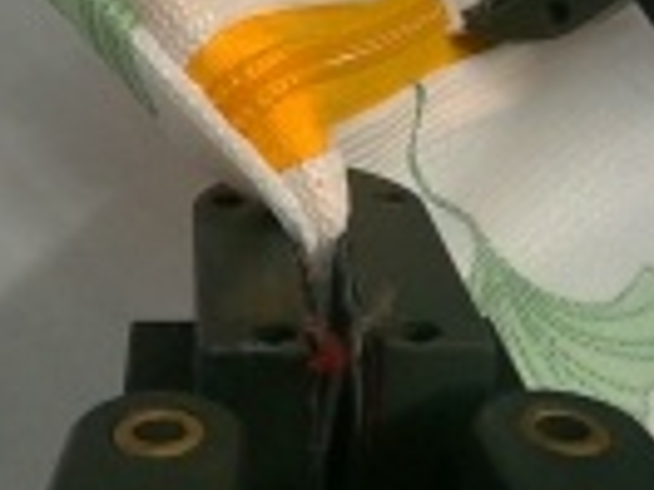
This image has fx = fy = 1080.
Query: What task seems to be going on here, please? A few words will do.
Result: Gripping or handling fabric
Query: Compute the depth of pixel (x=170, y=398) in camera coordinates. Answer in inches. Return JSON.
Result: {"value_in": 2.9}
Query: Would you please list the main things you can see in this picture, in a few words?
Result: Dark gripper, patterned fabric, orange-yellow strip
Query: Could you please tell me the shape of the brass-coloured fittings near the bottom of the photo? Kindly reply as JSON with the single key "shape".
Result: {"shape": "ring"}
